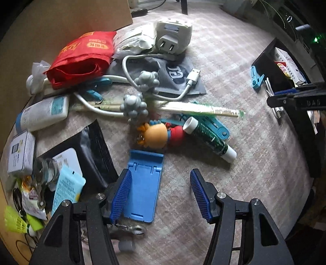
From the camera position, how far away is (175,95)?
0.441ft

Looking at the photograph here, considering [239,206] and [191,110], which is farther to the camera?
[191,110]

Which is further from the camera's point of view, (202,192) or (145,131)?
(145,131)

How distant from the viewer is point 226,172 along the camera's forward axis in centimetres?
12.0

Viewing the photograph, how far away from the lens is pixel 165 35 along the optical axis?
12.4 cm

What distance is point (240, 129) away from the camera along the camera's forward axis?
0.135 meters

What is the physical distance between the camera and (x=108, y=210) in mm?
61

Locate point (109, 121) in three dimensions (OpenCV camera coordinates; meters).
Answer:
(-0.056, -0.016, 0.124)

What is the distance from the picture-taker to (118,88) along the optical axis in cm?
13.5

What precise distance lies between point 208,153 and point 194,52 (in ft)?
0.482

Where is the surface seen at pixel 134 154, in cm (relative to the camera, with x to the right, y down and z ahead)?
(-2.6, 1.8, 11.5)

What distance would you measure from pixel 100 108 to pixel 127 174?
7.6 centimetres

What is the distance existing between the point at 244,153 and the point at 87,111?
19.2 centimetres

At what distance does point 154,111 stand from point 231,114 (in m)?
0.084

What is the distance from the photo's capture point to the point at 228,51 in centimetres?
17.1

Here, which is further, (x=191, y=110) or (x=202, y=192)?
(x=191, y=110)

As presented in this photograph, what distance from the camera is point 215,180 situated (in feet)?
0.381
